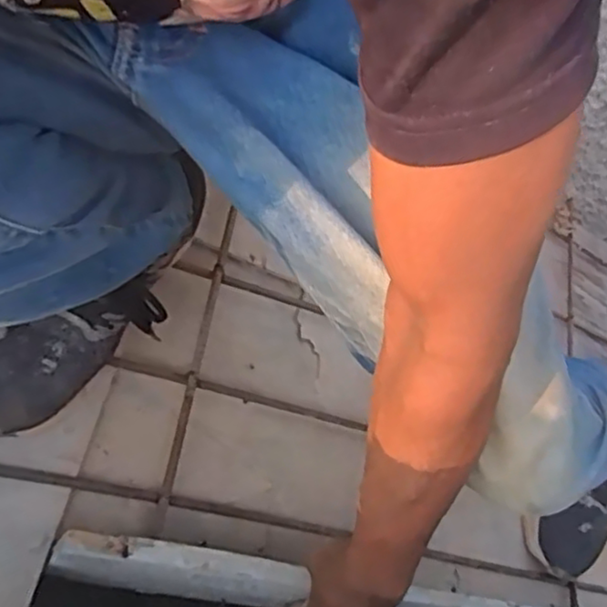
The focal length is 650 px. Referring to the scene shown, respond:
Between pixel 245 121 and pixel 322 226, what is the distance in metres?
0.071

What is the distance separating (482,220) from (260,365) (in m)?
0.486

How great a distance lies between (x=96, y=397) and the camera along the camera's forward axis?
613 mm

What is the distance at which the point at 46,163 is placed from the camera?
0.369m

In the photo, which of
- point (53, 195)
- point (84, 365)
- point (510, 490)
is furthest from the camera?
point (84, 365)

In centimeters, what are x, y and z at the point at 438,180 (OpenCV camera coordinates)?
(5.5, -4.8, 25.3)

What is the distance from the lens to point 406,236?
0.905 feet

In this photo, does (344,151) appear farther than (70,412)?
No

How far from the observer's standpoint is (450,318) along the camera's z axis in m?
0.299

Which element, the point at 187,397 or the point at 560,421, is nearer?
the point at 560,421

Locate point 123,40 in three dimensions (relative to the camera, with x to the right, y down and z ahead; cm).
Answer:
(-8.8, -13.7, 38.1)

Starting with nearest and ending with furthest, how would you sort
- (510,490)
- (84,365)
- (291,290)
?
1. (510,490)
2. (84,365)
3. (291,290)

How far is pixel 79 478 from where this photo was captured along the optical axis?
0.580m

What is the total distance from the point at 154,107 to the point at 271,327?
391 mm

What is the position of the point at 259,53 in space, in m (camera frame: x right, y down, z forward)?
(-0.020, -0.144, 0.403)

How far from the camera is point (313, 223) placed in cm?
40.1

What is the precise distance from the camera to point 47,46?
1.174ft

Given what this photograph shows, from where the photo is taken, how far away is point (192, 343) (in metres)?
0.694

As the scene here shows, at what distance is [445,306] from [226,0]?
158 mm

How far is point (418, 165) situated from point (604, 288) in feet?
3.196

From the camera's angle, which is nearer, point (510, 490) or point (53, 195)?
point (53, 195)

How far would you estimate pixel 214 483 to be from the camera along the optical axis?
63.9cm

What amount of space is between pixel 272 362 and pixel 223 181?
358mm
